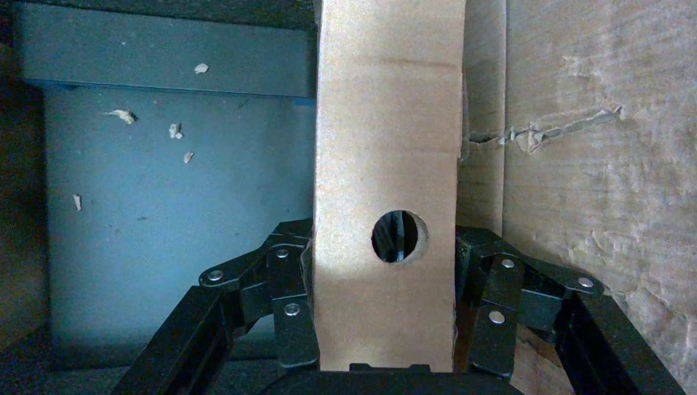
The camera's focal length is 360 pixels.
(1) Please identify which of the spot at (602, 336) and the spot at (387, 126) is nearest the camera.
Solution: spot at (602, 336)
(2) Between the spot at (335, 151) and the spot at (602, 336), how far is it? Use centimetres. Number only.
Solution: 8.9
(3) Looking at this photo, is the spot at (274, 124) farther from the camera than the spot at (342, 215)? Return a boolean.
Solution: True
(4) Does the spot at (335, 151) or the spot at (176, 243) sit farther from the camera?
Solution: spot at (176, 243)
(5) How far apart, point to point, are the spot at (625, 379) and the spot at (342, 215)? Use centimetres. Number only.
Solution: 8.4
